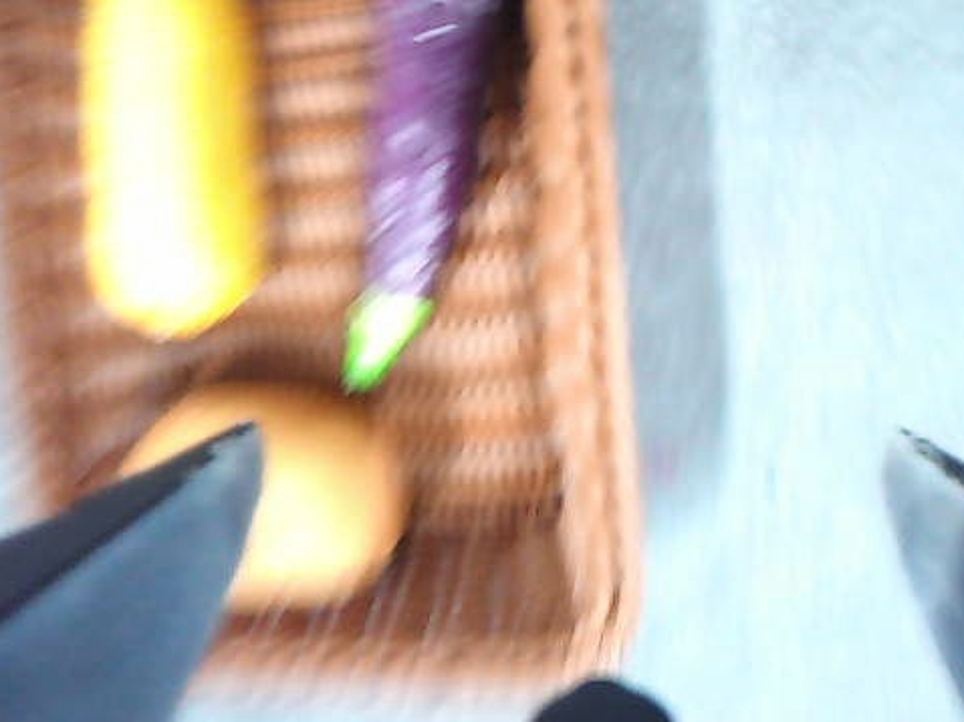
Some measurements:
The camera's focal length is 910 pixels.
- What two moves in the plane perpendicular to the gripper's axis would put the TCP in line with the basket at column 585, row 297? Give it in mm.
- left: 1 millimeter / down: 23 millimeters
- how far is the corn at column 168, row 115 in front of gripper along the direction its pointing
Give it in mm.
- 154 millimeters
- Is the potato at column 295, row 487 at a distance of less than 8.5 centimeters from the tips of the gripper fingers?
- no
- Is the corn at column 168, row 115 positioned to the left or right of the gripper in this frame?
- left
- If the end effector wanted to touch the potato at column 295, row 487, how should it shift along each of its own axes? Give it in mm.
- left: 86 millimeters / down: 83 millimeters / forward: 111 millimeters
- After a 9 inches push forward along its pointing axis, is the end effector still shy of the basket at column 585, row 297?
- no
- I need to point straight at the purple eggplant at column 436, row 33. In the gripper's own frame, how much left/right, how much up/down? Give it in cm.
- left: 4.3 centimeters / up: 4.2 centimeters
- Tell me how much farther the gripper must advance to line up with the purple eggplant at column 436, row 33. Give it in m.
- 0.151 meters
